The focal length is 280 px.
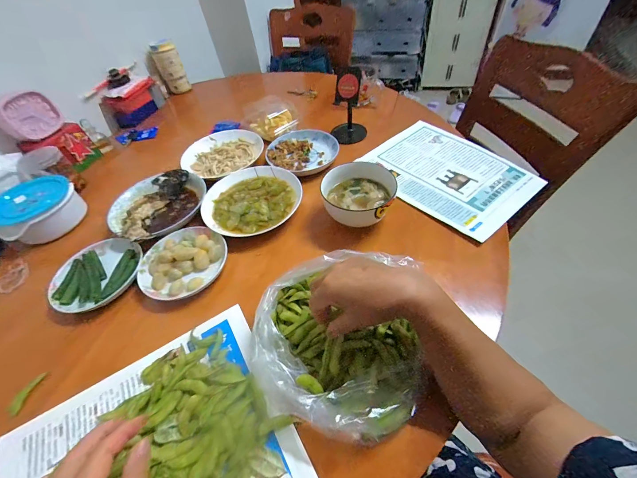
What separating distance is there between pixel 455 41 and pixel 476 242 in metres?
2.445

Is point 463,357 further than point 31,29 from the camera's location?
No

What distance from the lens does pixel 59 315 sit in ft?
1.529

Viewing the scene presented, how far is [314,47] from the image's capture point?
4.333ft

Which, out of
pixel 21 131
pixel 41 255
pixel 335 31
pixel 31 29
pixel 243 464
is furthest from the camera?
pixel 335 31

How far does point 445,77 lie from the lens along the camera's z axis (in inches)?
93.16

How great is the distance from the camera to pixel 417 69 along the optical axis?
7.493ft

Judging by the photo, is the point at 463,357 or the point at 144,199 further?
the point at 144,199

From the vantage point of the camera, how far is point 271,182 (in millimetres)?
617

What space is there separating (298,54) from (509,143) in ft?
3.532

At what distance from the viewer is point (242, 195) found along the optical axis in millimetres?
598

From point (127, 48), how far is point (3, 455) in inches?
43.86

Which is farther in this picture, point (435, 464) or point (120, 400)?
point (435, 464)

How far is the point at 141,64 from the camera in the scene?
3.219 ft

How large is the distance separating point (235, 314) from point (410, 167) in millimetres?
489

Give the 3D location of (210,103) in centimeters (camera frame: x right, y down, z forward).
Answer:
(-41.6, -52.0, 106.9)

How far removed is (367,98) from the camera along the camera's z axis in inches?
32.35

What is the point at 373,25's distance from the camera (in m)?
2.208

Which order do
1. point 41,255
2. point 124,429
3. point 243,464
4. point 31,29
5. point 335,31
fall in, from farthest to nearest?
point 335,31
point 31,29
point 41,255
point 243,464
point 124,429

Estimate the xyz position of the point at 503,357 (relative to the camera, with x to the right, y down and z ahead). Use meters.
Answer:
(0.194, 0.124, 0.292)

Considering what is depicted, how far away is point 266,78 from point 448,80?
6.518 ft

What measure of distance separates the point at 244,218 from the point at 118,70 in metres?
0.809

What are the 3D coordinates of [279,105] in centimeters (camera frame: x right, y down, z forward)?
(-13.4, -46.1, 95.7)
